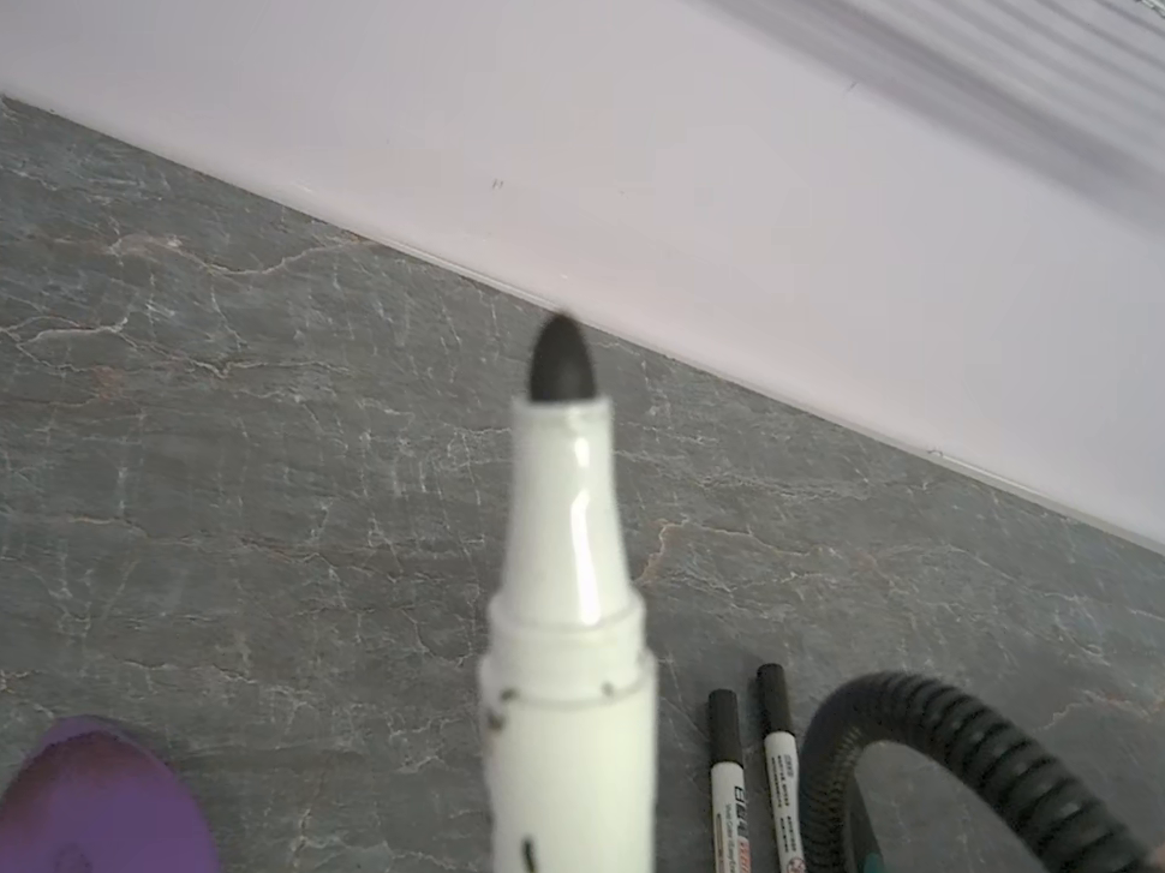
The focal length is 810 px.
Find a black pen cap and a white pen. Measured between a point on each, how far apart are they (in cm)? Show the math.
Black pen cap: at (721, 699), depth ≈ 37.2 cm
White pen: at (568, 664), depth ≈ 5.5 cm
Offset in the image plane ≈ 9.5 cm
Depth offset = 37.2 − 5.5 = 31.7 cm
Straight-line distance = √(offset in the image plane² + depth offset²) = √(9.5² + 31.7²) = 33.1 cm
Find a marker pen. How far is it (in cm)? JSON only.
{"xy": [728, 779], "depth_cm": 34.8}
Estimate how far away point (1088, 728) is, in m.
0.482
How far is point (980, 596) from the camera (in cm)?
51.2
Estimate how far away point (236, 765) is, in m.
0.283
